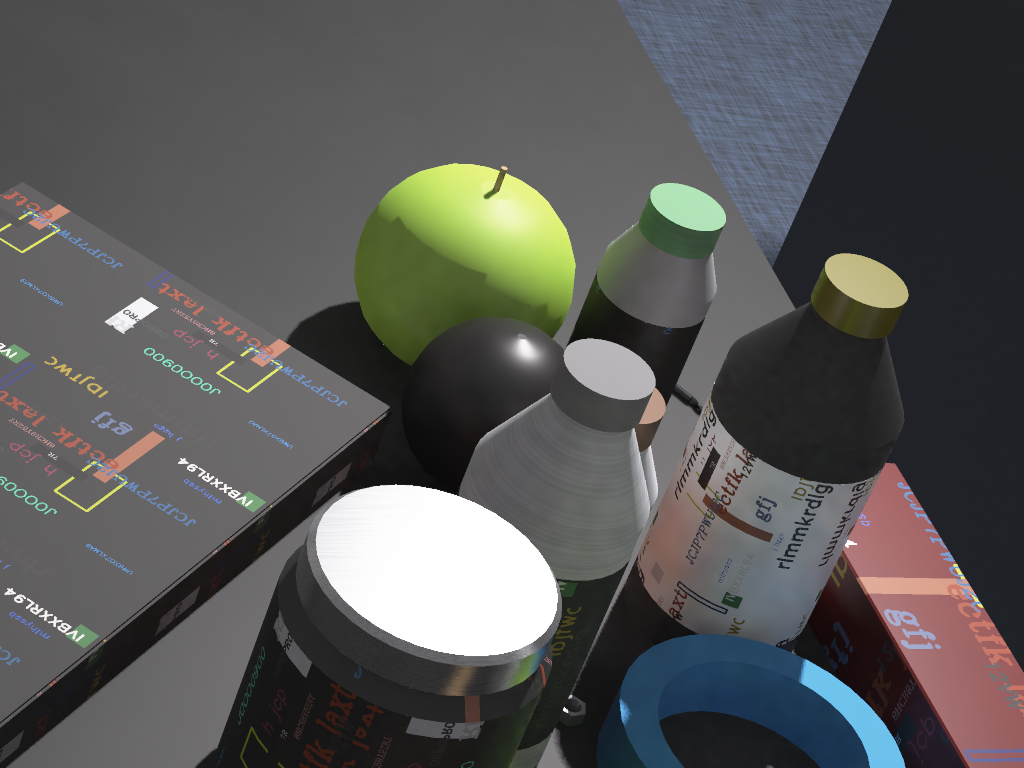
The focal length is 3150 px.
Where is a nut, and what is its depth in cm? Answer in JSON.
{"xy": [575, 713], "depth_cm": 106.6}
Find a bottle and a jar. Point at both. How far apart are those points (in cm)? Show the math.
Bottle: at (776, 467), depth ≈ 106.3 cm
Jar: at (398, 640), depth ≈ 83.4 cm
Difference in the image plane ≈ 12.6 cm
Depth difference = 106.3 − 83.4 = 22.9 cm
Total distance = √(difference in the image plane² + depth difference²) = √(12.6² + 22.9²) = 26.1 cm
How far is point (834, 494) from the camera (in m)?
1.070
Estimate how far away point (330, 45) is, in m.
1.381
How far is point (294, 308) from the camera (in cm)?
121.2
